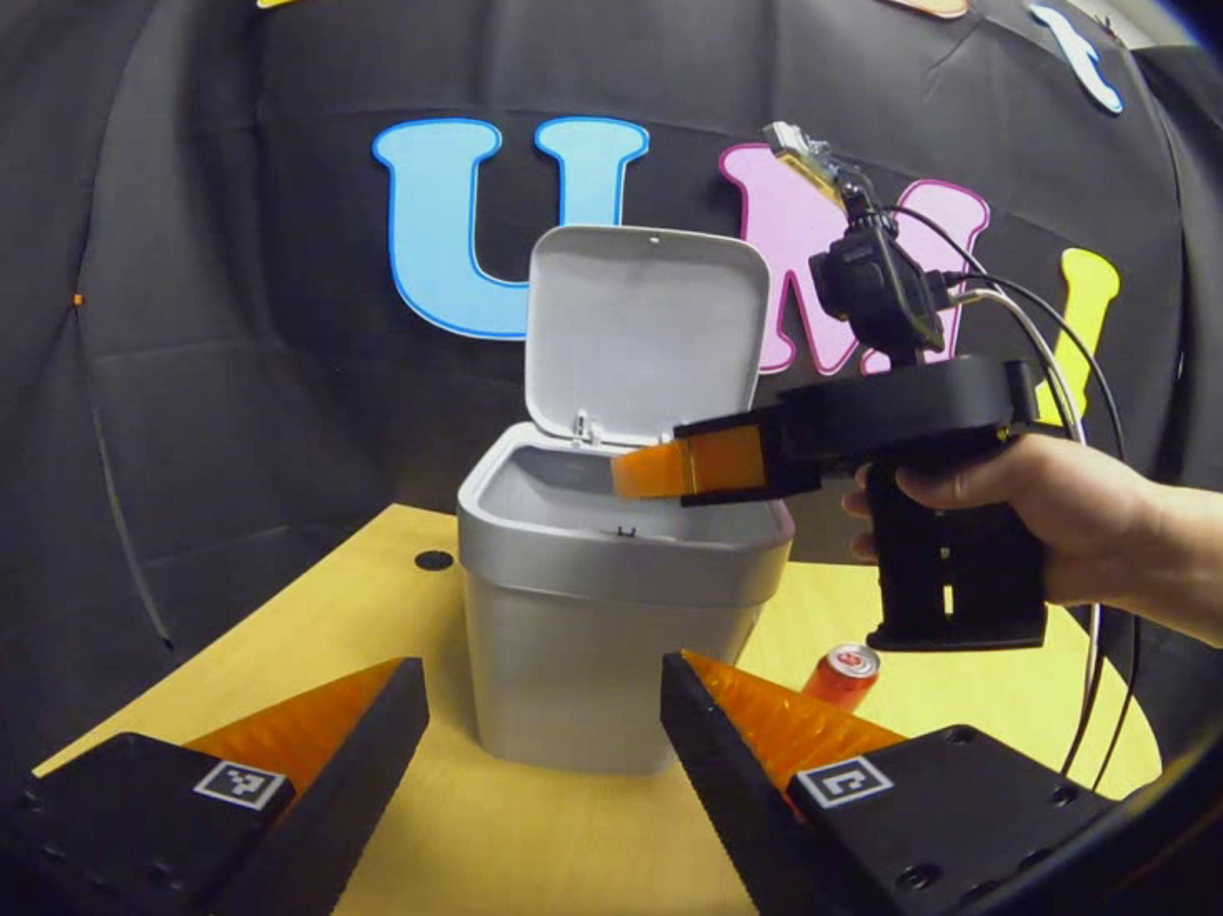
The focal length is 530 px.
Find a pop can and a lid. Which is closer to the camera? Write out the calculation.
Pop can: at (843, 672), depth ≈ 36.0 cm
Lid: at (643, 333), depth ≈ 42.2 cm
Comparison: 36.0 < 42.2
Closer: pop can
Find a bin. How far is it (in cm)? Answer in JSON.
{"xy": [612, 600], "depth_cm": 28.6}
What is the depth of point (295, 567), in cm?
84.9
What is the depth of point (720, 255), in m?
0.385
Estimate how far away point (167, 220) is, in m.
0.560
